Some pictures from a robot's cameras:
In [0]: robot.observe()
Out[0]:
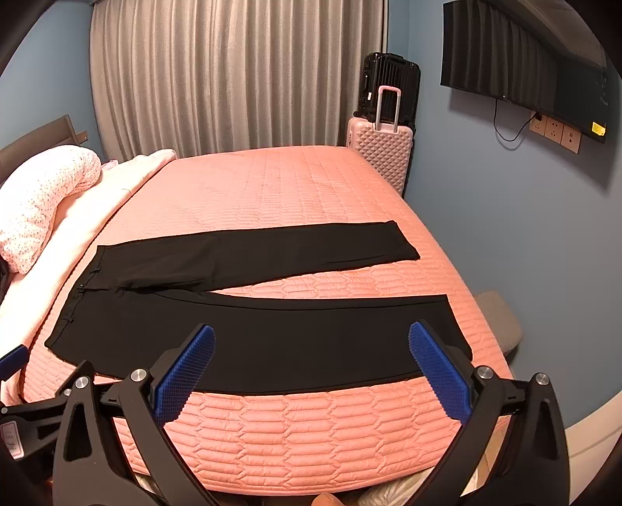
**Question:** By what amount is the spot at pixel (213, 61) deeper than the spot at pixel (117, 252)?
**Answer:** Roughly 63.2 centimetres

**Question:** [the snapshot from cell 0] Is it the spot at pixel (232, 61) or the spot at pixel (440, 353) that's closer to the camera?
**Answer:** The spot at pixel (440, 353)

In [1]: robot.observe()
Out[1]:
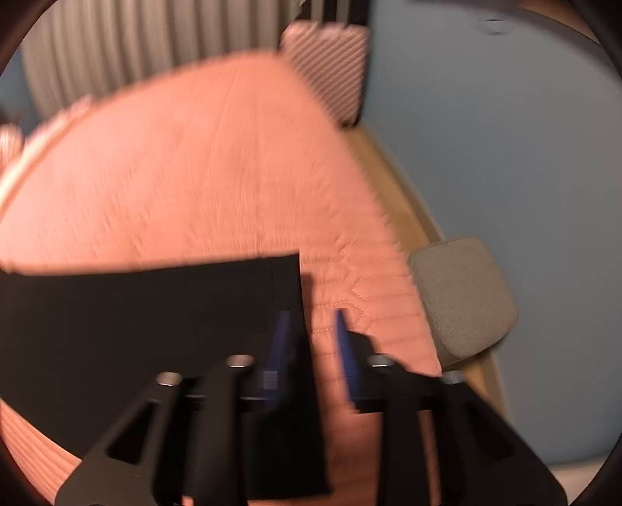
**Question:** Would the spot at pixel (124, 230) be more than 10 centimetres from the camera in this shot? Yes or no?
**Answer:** Yes

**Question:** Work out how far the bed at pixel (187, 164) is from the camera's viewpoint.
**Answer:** Roughly 30.6 centimetres

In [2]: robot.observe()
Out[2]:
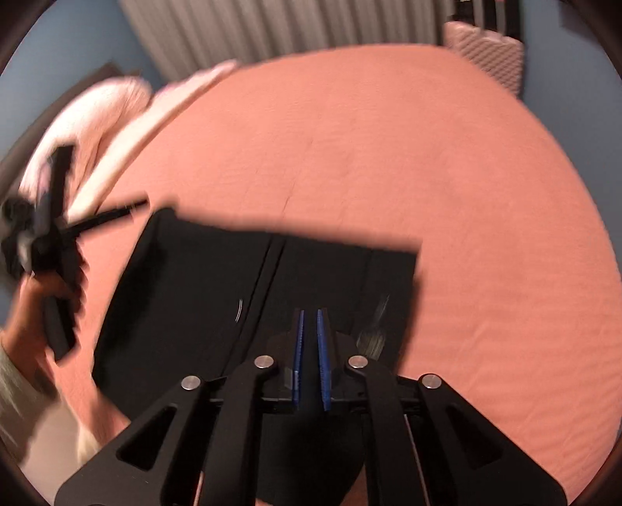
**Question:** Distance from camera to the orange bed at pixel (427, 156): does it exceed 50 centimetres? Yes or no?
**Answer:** No

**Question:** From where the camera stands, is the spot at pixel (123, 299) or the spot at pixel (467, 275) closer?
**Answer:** The spot at pixel (467, 275)

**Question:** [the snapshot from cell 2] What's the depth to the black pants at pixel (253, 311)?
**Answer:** Roughly 17.8 centimetres

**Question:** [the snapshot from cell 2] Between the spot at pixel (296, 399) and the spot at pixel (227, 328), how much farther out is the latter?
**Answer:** Roughly 11.5 centimetres

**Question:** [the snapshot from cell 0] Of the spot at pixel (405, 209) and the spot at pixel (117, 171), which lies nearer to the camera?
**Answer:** The spot at pixel (405, 209)

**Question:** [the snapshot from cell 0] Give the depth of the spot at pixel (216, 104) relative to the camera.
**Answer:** Roughly 139.5 centimetres

